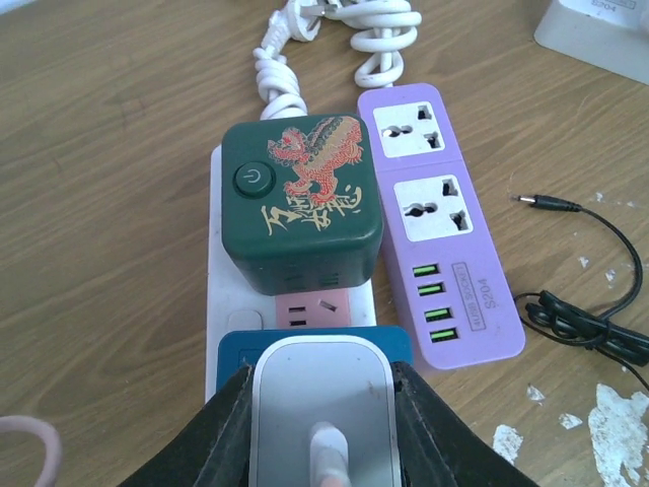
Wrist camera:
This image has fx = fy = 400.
If the green adapter were knocked directly away from the purple power strip, would it slide toward the left or right edge of the picture? left
Of the green adapter and the purple power strip, how many sit further left in the photo than the purple power strip: one or none? one
If y coordinates were measured upward from the bottom edge of the photo, which of the purple power strip or the green adapter would have the smaller y? the purple power strip
